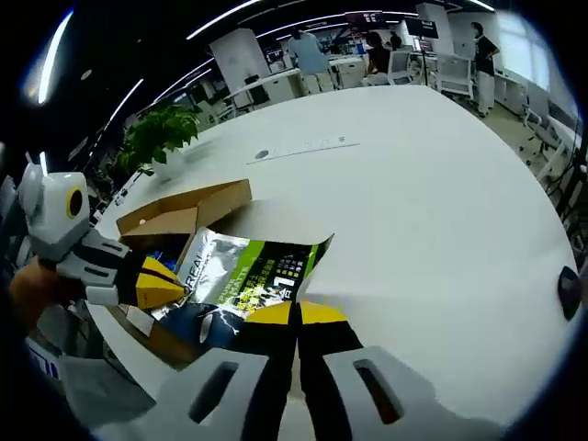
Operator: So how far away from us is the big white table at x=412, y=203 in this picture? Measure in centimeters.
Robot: 25.0 centimeters
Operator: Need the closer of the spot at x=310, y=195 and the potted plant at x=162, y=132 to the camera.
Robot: the spot at x=310, y=195
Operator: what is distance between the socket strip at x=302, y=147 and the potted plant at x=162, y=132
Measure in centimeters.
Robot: 51.5 centimeters
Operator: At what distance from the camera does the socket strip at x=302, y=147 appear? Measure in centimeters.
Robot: 45.4 centimeters
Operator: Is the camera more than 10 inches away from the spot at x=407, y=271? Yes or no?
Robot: no
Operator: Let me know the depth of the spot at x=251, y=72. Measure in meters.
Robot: 4.134 meters
